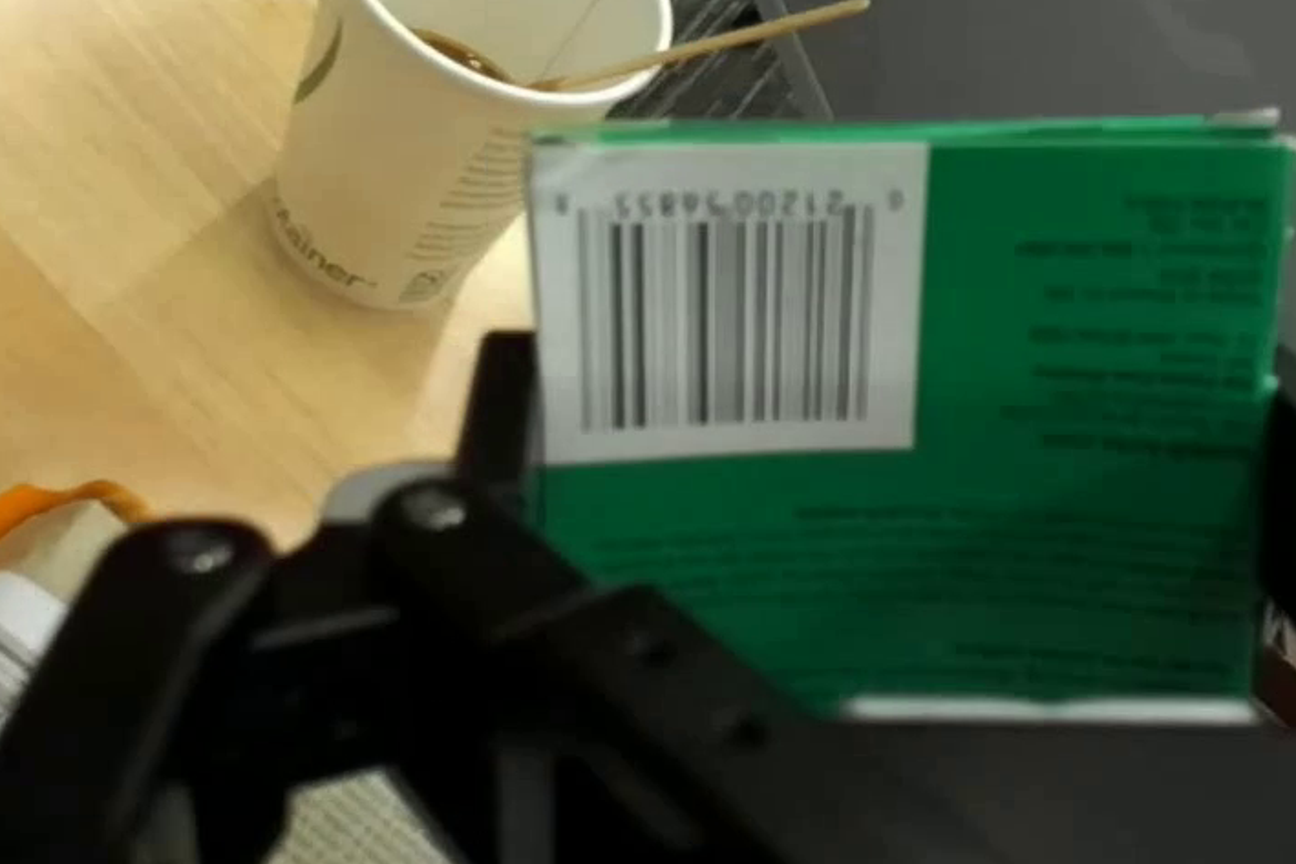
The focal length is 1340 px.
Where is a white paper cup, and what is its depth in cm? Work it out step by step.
Location: (399, 154)
Opposite edges: (309, 50), (606, 112)
Size in pixels = sqrt((606 - 309)^2 + (112 - 50)^2) = 303 px
Physical size: about 7.5 cm
Depth = focal length * physical size / size in pixels = 1340 * 7.5 / 303 = 33.2 cm
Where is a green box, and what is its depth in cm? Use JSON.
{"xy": [1092, 318], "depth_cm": 14.8}
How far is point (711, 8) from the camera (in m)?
2.31
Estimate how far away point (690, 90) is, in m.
2.14
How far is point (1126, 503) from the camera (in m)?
0.15
